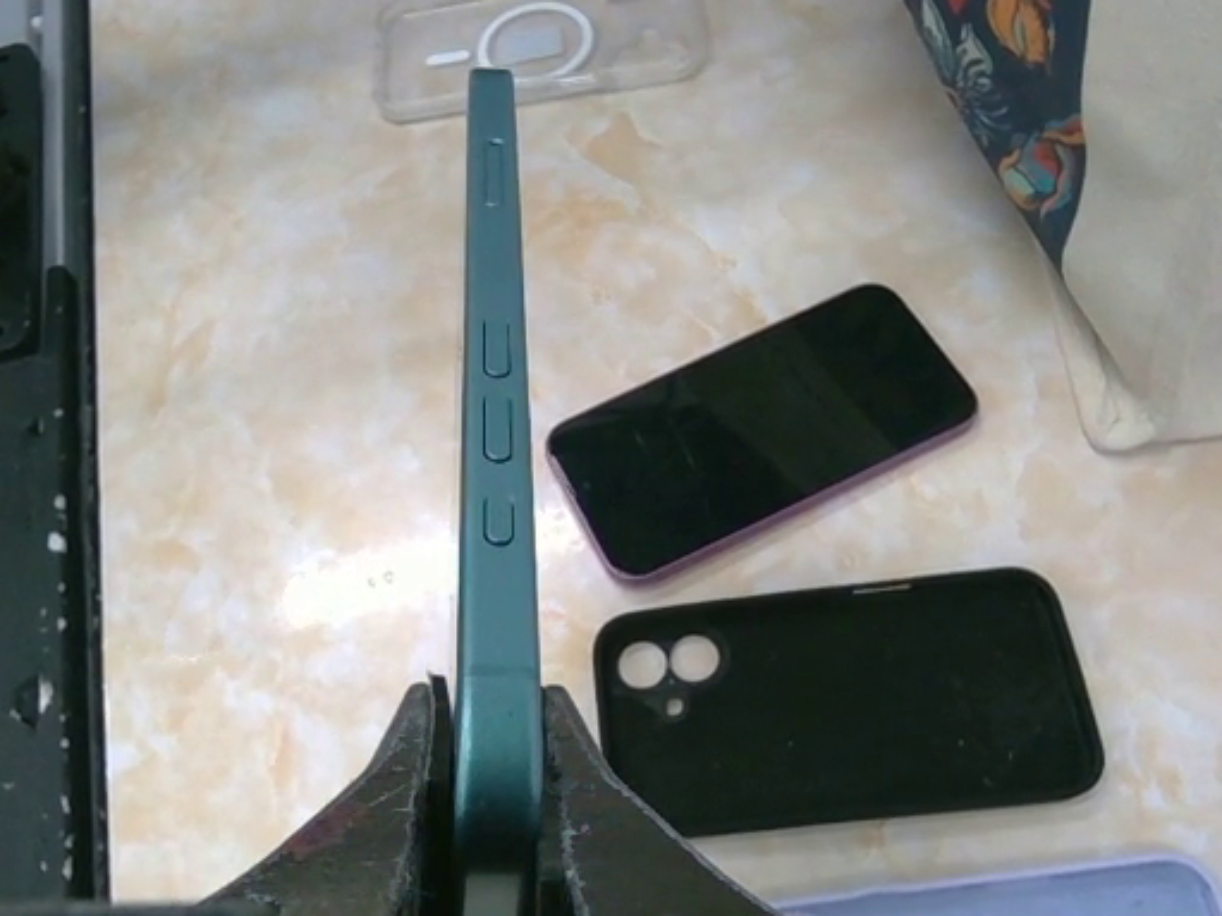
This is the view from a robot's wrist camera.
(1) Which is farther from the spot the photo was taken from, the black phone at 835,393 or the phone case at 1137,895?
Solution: The black phone.
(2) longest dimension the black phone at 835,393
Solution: Around 14.6 cm.
